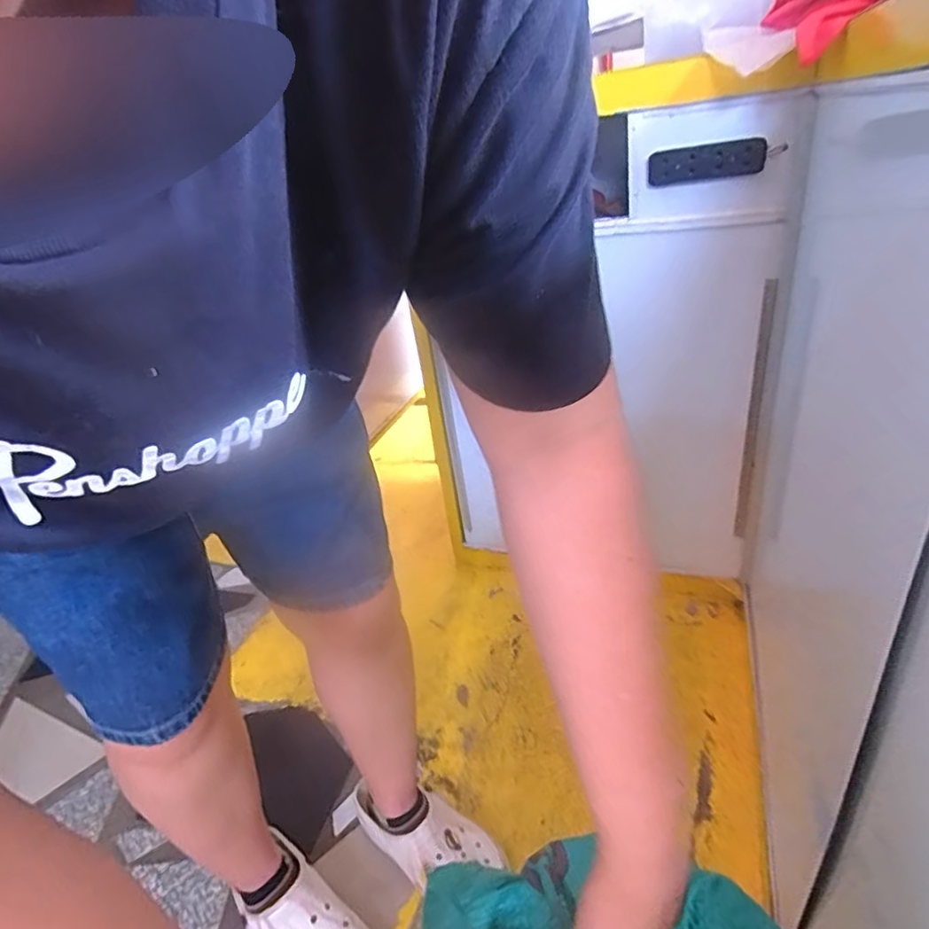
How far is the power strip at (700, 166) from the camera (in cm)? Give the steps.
Edges: (646, 172), (767, 154)
Physical span ≈ 16.3 cm
Span in pixels = sqrt((767 - 646)^2 + (172 - 154)^2) = 122 px
Focal length ≈ 560 px
Distance from the camera = focal length * physical span / span in pixels = 560 * 16.3 / 122 = 74.8 cm
